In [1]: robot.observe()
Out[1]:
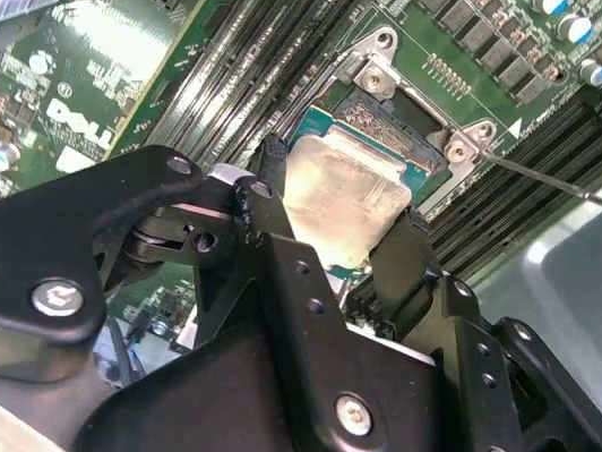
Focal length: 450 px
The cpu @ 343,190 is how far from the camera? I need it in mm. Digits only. 143
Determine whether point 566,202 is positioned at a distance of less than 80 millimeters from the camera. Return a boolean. false
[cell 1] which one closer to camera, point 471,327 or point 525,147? point 471,327
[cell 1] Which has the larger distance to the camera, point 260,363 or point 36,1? point 36,1
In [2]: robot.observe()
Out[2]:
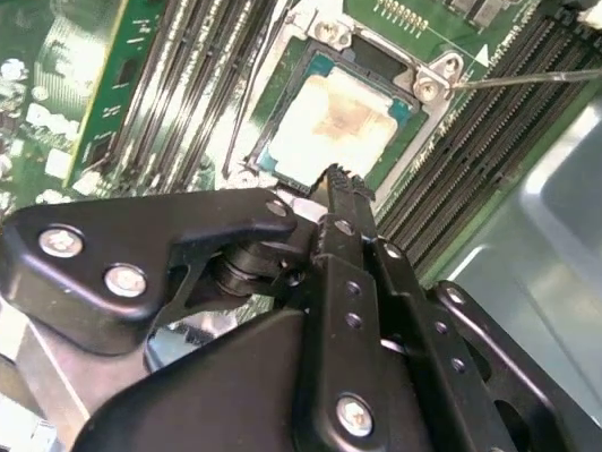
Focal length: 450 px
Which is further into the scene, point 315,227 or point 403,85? point 403,85
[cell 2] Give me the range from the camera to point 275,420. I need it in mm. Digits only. 63
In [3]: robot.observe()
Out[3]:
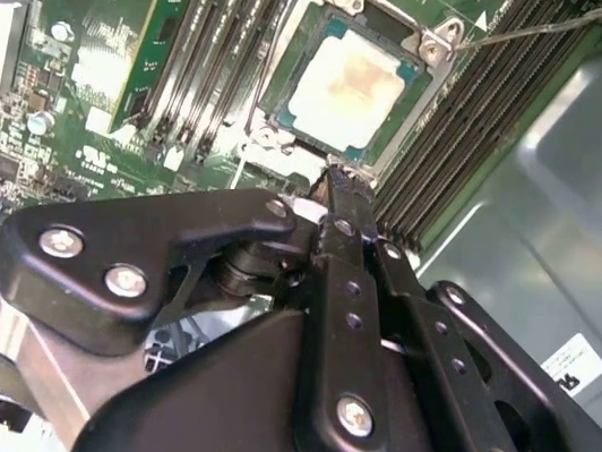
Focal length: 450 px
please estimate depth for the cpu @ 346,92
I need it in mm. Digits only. 201
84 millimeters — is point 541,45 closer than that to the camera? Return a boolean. false
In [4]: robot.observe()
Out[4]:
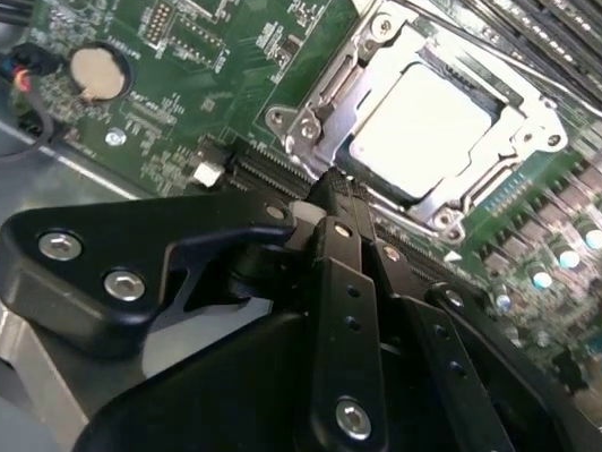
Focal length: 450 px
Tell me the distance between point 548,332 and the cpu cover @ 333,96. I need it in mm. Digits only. 167
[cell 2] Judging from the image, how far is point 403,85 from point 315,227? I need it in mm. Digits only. 87
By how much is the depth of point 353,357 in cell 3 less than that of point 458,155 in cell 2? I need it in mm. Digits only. 123
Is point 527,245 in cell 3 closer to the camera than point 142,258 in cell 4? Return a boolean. false
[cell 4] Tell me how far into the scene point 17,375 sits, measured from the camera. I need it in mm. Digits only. 76
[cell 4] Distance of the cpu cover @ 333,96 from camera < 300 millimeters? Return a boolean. true
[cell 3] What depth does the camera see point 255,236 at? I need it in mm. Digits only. 104
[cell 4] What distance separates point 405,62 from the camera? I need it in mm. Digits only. 157
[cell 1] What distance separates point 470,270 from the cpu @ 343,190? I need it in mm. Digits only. 108
